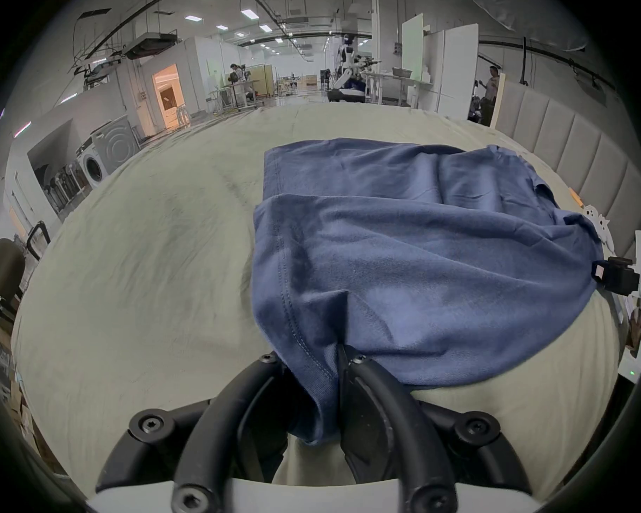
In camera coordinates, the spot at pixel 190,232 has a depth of 16.1 centimetres.
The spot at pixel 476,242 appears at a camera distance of 13.8 centimetres.
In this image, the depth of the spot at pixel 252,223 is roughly 16.2 centimetres.
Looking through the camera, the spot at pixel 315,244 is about 14.0 centimetres away.
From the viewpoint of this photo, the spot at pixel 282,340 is 9.1 centimetres away.
